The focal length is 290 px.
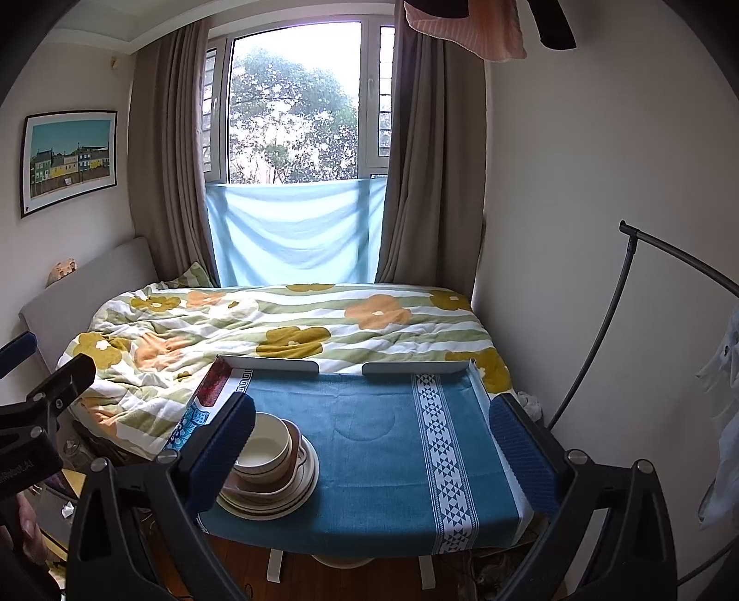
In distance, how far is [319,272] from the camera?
1938 millimetres

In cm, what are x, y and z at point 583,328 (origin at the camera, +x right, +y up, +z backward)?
(71.4, -4.8, -75.8)

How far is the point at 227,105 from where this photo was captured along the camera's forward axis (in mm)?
1444

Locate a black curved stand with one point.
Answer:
[617,297]

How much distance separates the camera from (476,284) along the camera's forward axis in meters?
1.819

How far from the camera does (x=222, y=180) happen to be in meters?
1.678

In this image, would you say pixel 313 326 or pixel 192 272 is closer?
pixel 313 326

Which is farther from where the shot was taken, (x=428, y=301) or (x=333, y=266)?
(x=333, y=266)

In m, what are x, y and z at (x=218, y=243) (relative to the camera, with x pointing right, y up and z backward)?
(-1.109, 0.515, -1.814)

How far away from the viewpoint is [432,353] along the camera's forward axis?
1.134 m

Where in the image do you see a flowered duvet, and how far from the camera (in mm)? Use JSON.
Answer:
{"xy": [277, 324], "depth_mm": 1300}

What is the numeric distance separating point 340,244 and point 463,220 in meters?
0.834

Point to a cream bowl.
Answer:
(266, 451)

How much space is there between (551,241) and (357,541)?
117.3 centimetres

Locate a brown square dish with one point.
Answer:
(296, 451)

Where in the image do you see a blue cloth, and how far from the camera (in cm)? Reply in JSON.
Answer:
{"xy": [370, 444], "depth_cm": 54.5}

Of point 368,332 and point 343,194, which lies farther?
point 343,194

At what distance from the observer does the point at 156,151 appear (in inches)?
54.11

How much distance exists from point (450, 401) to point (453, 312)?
814mm

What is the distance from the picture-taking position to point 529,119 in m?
0.977

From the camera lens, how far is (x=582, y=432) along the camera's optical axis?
67.9cm

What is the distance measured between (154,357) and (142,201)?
134.0 cm
